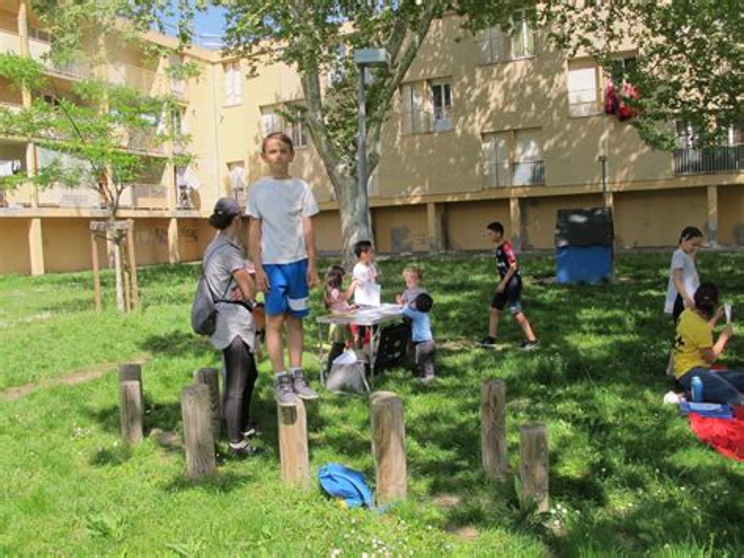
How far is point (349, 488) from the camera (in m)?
4.797
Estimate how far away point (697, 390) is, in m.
6.379
